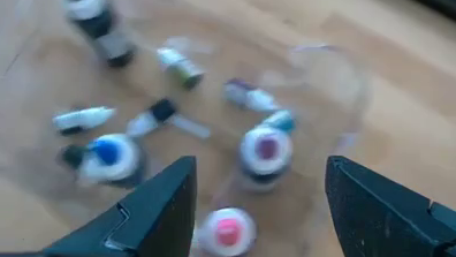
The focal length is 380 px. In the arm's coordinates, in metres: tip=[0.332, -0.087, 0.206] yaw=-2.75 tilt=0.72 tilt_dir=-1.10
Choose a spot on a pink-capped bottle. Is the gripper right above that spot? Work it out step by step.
Pink-capped bottle: pixel (227, 233)
Where the gripper would land: (264, 226)
Error right in the picture ≈ -0.023 m
Error up in the picture ≈ -0.010 m
Picture right, in the arm's axes = (cos(yaw), sin(yaw)) = (cos(-2.75), sin(-2.75)) = (-0.924, -0.382)
Picture up, in the arm's axes = (-sin(yaw), cos(yaw)) = (0.382, -0.924)
Move = error right * picture right + error up * picture up = -0.023 * (-0.924, -0.382) + (-0.010) * (0.382, -0.924) = (0.017, 0.018) m
Target = tip + move = (0.332, -0.087) + (0.017, 0.018) = (0.349, -0.069) m
Distance to move = sqrt(0.017^2 + 0.018^2) = 0.025 m
Lined up (within 0.02 m)? 0.025 >= 0.02, so no
